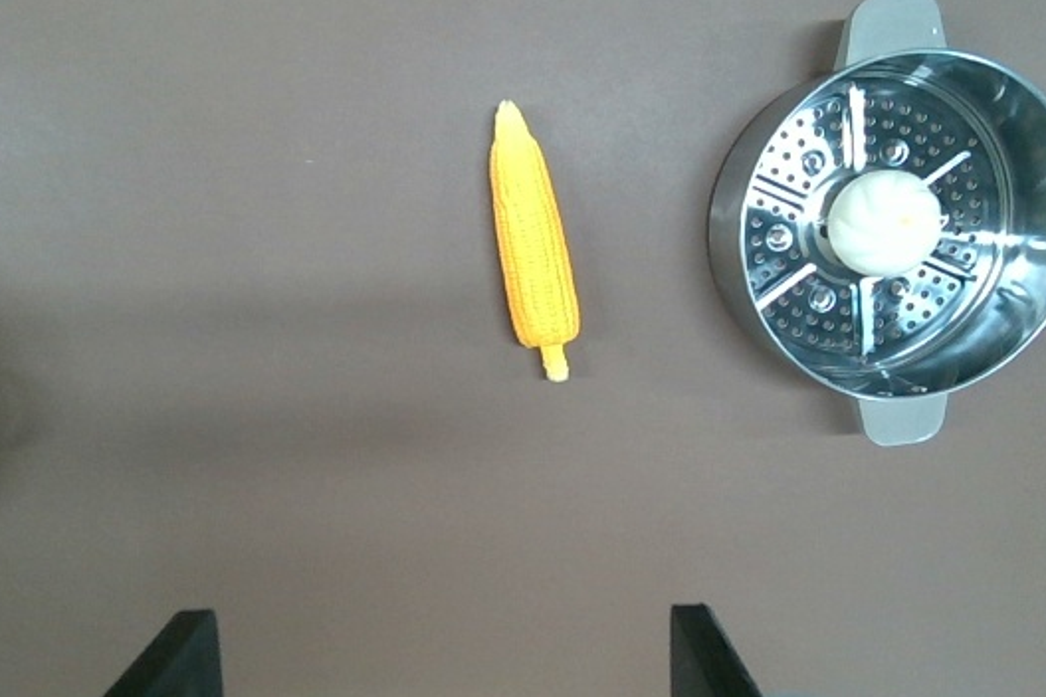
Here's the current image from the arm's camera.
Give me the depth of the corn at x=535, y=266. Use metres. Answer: 0.545 m
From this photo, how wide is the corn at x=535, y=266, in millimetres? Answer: 47 mm
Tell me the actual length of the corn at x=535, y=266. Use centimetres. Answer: 20.9 cm
